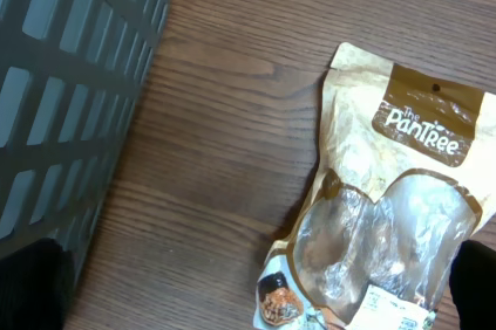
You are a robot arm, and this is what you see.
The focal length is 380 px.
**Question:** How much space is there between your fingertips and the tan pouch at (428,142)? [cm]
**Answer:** around 22.4cm

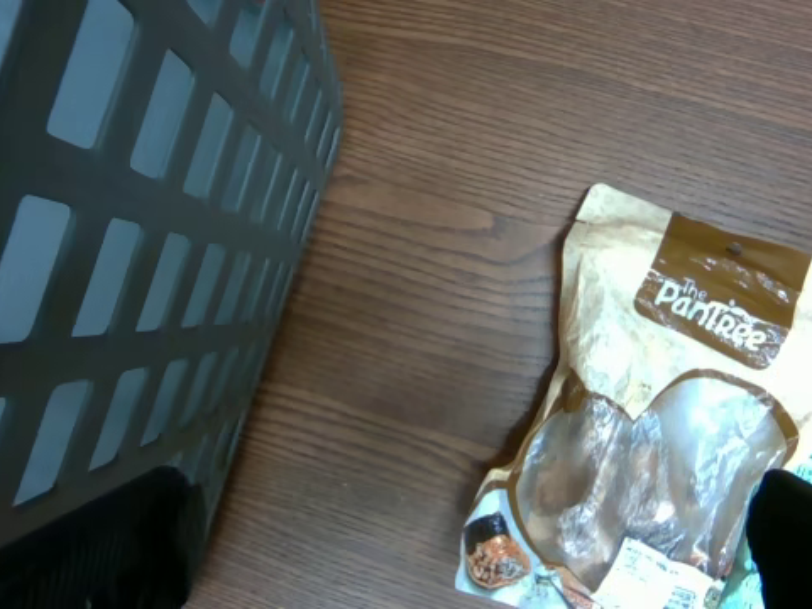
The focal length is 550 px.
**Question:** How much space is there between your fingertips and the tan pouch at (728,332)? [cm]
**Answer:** around 22.6cm

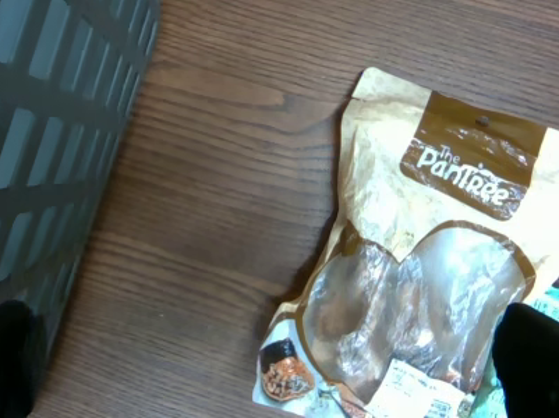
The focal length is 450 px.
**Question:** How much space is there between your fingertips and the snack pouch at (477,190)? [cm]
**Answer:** around 21.2cm

